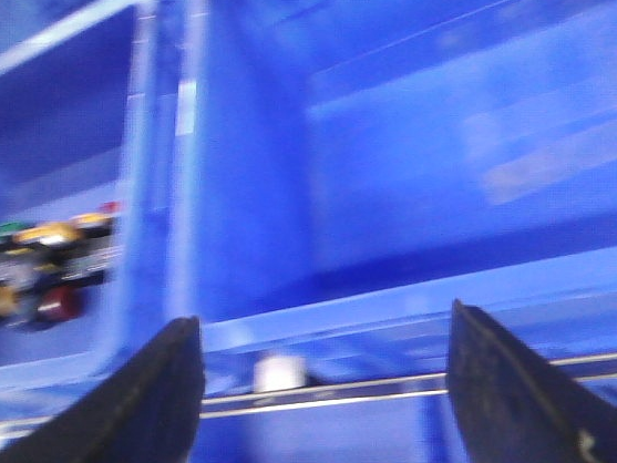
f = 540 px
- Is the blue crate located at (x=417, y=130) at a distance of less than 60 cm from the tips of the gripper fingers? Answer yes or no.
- Yes.
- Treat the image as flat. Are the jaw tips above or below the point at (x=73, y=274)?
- Below.
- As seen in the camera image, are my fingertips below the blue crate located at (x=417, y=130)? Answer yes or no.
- Yes.
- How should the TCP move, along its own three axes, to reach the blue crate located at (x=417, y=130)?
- Right: 8.7 cm / down: 3.9 cm / forward: 38.3 cm.
